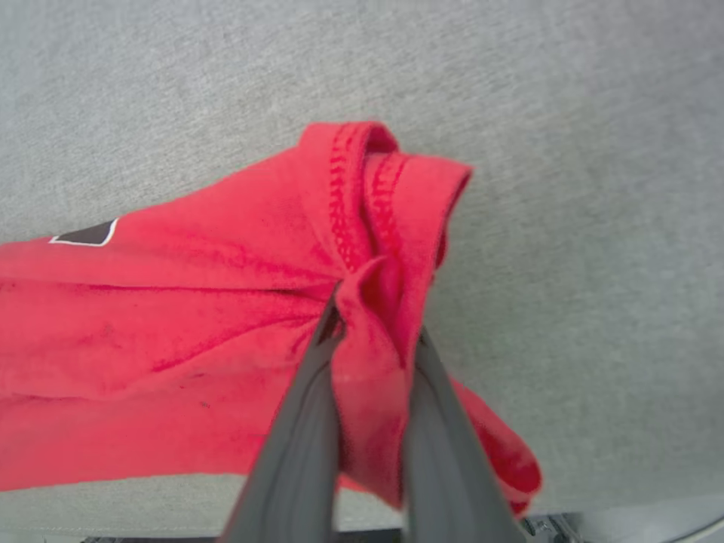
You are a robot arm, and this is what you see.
Give me the range from the camera to the shirt at [186, 316]. (in mm) Leave out the unit.
Answer: 150
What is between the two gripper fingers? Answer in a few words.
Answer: A fold of red fabric
Distance between the shirt at [186, 316] and the point at [288, 124] please
(in mm) Leave out the unit.
Answer: 87
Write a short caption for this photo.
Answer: Robot gripper pinching red cloth
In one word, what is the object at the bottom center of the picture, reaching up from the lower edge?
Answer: Gripper
